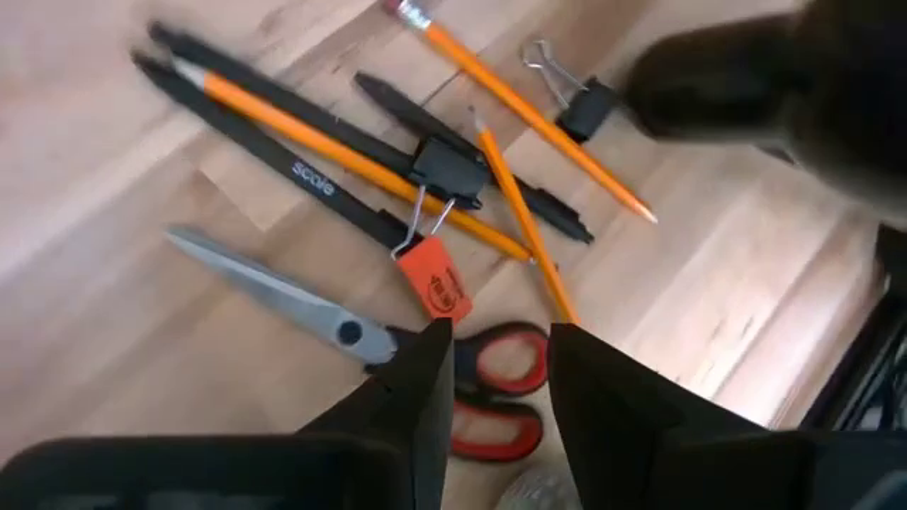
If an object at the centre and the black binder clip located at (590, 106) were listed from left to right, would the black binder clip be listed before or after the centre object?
After
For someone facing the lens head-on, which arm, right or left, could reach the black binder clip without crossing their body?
Left
